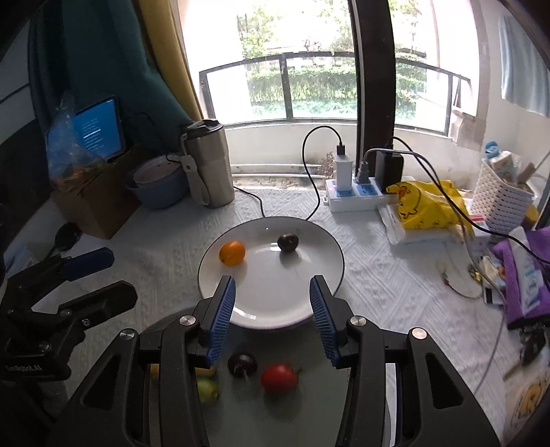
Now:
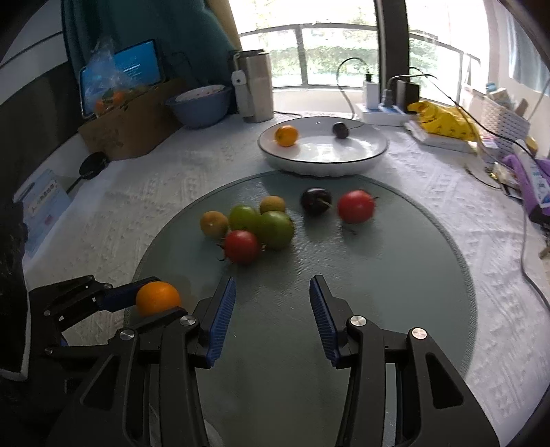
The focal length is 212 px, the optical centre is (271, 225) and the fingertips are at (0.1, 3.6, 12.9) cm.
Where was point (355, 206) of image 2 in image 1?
[276, 381]
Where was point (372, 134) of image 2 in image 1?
[330, 249]
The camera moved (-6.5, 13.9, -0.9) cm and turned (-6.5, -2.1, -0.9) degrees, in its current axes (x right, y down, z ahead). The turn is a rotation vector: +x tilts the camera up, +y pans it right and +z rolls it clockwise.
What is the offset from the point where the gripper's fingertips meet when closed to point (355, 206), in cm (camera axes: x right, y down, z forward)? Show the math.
Match in image 1: (276, 381)
Lens distortion: too large to triangulate
Depth by eye: about 16.9 cm
Right of the camera: about 7.1 cm
Down from the camera: about -1.6 cm
Offset = (right, down, depth) - fingertips = (7.1, -1.6, 16.9) - (0.1, 3.6, 12.9) = (7.0, -5.2, 4.0) cm
Between the fingers? no
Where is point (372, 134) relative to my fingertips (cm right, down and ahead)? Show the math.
Match in image 1: (330, 249)
Lens distortion: too large to triangulate
Depth by eye: about 26.9 cm
Right of the camera: about 15.0 cm
Down from the camera: about -13.5 cm
Offset = (right, down, depth) - fingertips = (15.0, -13.5, 26.9) - (0.1, 3.6, 12.9) = (14.9, -17.1, 14.0) cm
Between the fingers? no
